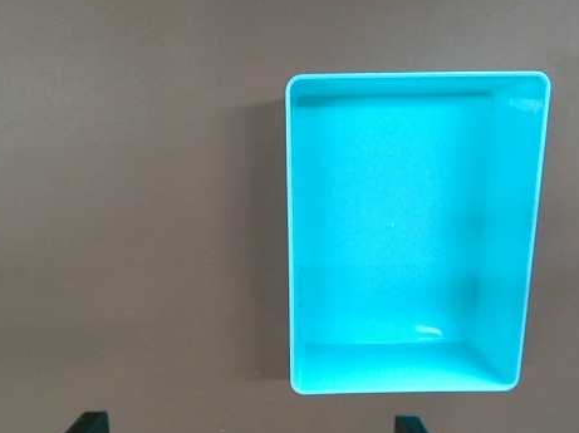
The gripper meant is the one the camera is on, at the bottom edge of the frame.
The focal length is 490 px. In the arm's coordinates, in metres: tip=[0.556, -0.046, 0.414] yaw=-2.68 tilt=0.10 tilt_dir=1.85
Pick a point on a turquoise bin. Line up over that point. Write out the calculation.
Turquoise bin: pixel (415, 168)
Going straight down, the gripper lands at: (281, 225)
Gap right in the image: about 0.153 m
Gap up in the image: about 0.065 m
Image right, in the arm's axes = (cos(yaw), sin(yaw)) = (cos(-2.68), sin(-2.68)) = (-0.895, -0.445)
Image up, in the arm's axes = (-sin(yaw), cos(yaw)) = (0.445, -0.895)
Move = gap right * image right + gap up * image up = 0.153 * (-0.895, -0.445) + 0.065 * (0.445, -0.895) = (-0.108, -0.126) m
New position = tip + move = (0.556, -0.046) + (-0.108, -0.126) = (0.448, -0.172) m
Distance to move = sqrt((-0.108)^2 + (-0.126)^2) = 0.166 m
Lined up to begin with (within 0.02 m)? 0.166 >= 0.02, so no
